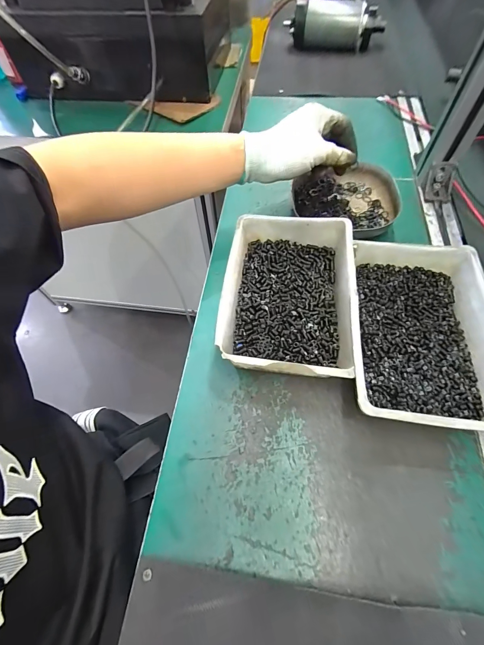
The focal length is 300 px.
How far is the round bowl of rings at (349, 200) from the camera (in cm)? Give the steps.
Endpoints: (292, 201), (401, 201)
True size ~ 15.8 cm
Apparent size = 401 - 292 = 109 px
Distance = focal length * true size / apparent size = 300 * 15.8 / 109 = 43.5 cm
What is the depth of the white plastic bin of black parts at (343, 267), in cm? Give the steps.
Endpoints: (286, 217), (286, 374)
True size ~ 18.3 cm
Apparent size = 374 - 217 = 157 px
Distance = focal length * true size / apparent size = 300 * 18.3 / 157 = 35.0 cm
